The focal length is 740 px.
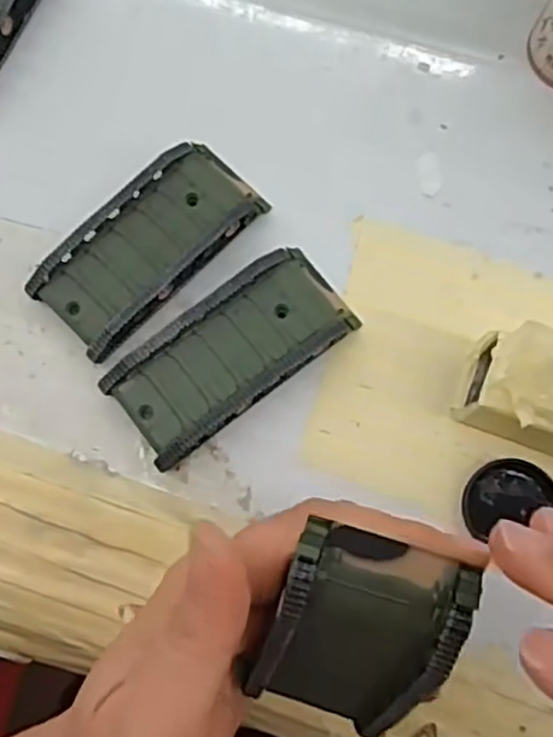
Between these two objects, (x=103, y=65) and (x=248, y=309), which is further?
(x=103, y=65)

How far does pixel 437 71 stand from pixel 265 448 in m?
0.187

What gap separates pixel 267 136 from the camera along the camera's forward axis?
32.6cm

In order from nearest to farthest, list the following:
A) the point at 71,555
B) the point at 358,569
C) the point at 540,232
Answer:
1. the point at 358,569
2. the point at 71,555
3. the point at 540,232

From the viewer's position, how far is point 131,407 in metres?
0.285

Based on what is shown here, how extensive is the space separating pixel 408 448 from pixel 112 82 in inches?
8.18

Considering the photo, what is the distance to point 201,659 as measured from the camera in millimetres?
175

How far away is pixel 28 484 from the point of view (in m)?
0.280

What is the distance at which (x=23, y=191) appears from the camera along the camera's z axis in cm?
31.8

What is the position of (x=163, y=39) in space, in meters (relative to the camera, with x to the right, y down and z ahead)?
(-0.052, -0.151, 0.336)

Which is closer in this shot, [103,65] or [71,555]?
[71,555]

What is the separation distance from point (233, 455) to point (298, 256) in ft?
0.282

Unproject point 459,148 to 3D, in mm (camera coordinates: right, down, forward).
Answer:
(79, -96, 328)

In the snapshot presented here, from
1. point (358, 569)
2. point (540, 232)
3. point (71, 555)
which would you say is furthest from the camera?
point (540, 232)

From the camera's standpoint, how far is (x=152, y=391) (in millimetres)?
285

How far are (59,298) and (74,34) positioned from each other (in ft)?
0.442

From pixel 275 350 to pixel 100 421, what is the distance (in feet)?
0.247

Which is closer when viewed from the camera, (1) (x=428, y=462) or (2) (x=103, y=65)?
(1) (x=428, y=462)

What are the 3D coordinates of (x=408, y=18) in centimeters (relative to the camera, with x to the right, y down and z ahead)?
(6.0, -16.1, 34.2)

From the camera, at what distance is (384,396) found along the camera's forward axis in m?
0.301

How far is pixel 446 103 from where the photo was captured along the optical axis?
1.092 ft

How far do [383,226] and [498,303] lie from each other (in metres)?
0.057

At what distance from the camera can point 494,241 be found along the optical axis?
0.318 m
